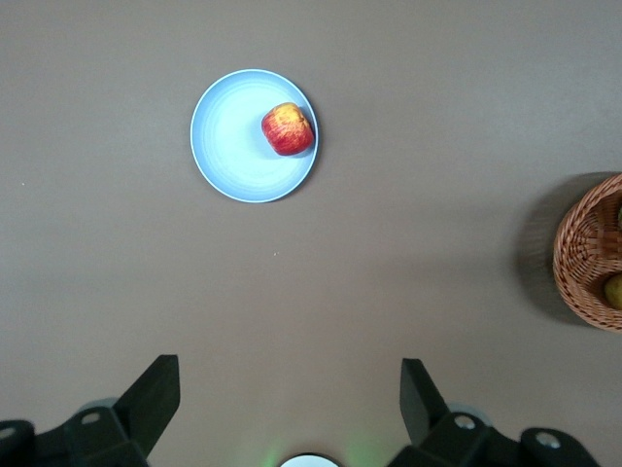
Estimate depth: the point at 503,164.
58.0 cm
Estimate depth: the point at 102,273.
66.7 cm
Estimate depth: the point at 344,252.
62.5 cm
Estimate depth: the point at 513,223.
59.5 cm
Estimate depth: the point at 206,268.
64.9 cm
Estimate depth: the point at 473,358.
64.1 cm
